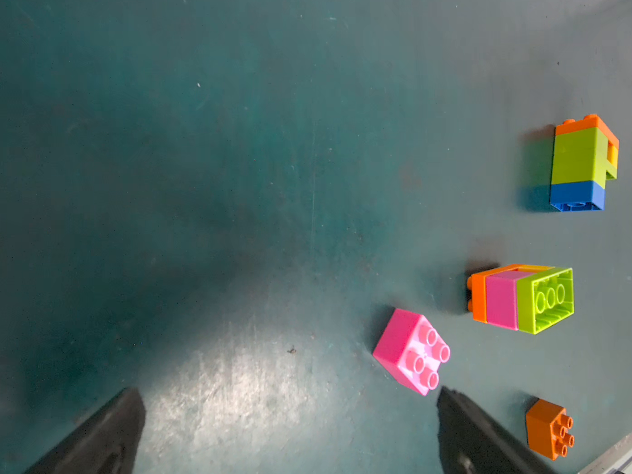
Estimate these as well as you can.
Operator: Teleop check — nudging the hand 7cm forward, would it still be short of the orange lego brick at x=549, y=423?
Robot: yes
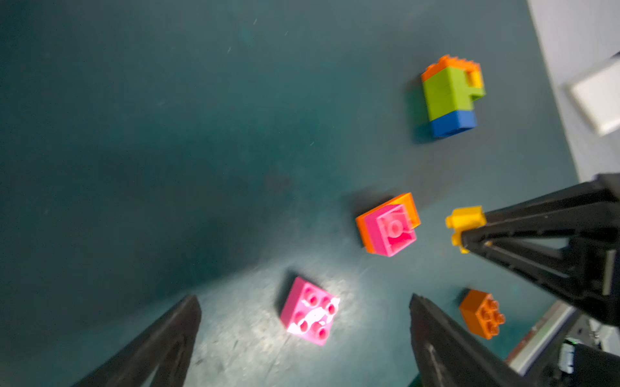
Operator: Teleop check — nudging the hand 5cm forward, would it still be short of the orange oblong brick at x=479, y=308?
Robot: yes
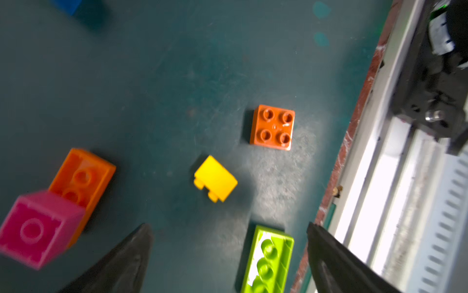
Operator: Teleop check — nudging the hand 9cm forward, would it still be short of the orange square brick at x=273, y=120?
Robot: no
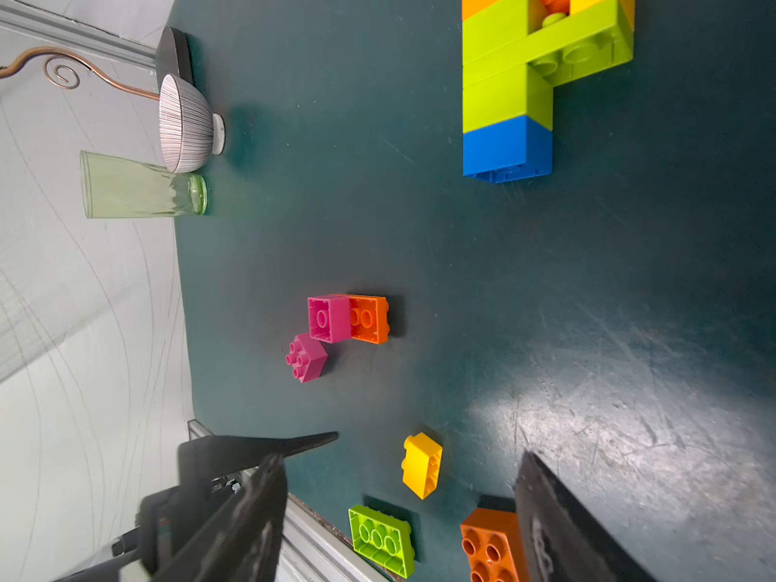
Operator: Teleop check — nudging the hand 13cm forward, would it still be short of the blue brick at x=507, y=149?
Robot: no
